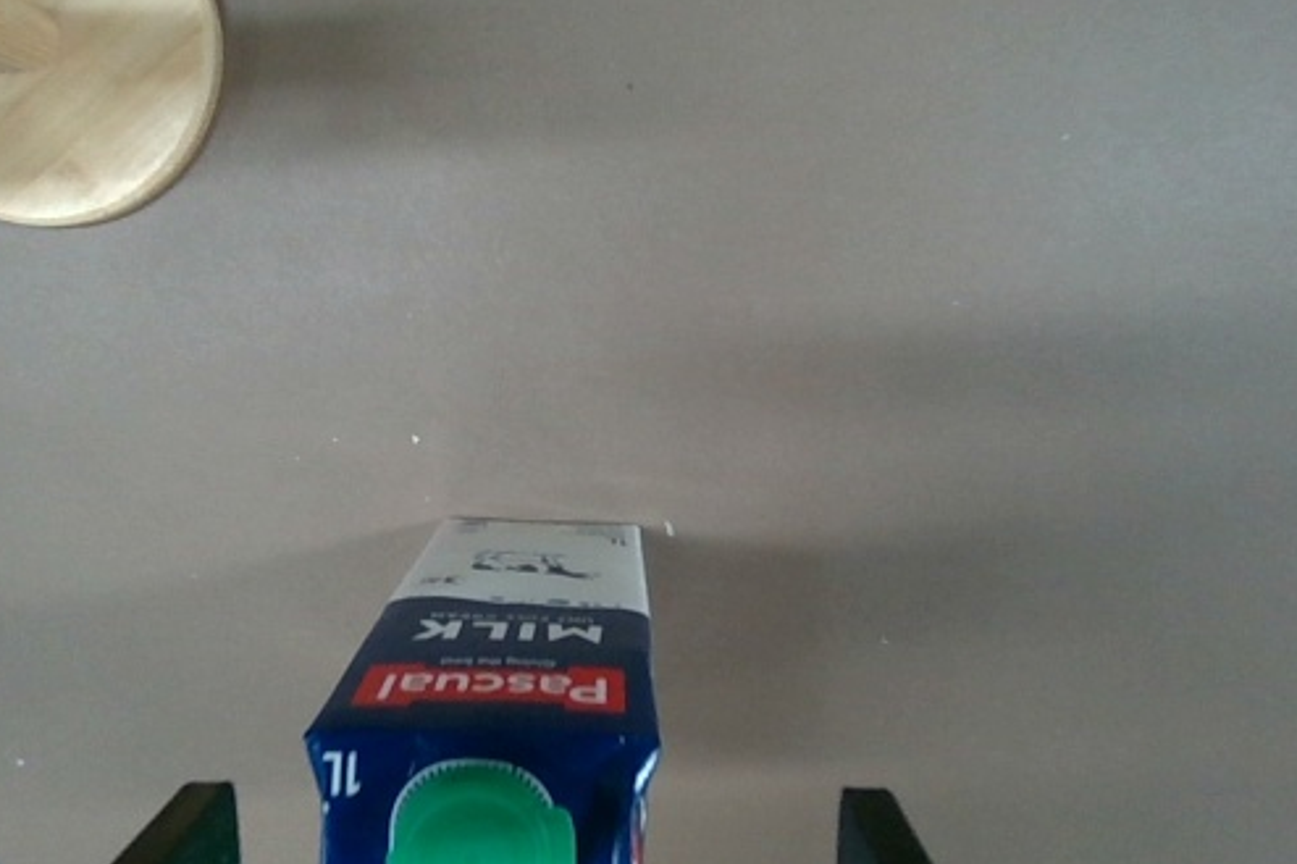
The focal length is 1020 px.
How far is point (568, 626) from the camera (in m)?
0.264
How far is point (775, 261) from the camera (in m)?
0.373
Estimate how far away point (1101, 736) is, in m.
0.405
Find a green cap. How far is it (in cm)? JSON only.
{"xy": [479, 839], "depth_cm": 19.3}
